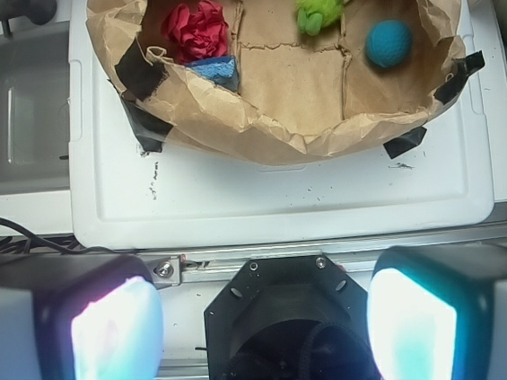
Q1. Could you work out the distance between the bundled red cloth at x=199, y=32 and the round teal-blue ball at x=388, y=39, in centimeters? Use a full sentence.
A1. The bundled red cloth at x=199, y=32 and the round teal-blue ball at x=388, y=39 are 16.7 cm apart.

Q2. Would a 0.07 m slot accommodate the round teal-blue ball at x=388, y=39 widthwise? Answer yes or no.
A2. Yes.

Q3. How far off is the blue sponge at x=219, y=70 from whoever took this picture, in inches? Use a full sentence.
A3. The distance from the camera to the blue sponge at x=219, y=70 is 9.7 in.

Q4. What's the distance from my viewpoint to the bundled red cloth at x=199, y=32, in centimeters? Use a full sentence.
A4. The bundled red cloth at x=199, y=32 has a depth from the camera of 25.3 cm.

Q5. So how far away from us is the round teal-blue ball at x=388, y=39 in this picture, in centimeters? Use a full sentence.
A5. In this image, the depth of the round teal-blue ball at x=388, y=39 is roughly 25.6 cm.

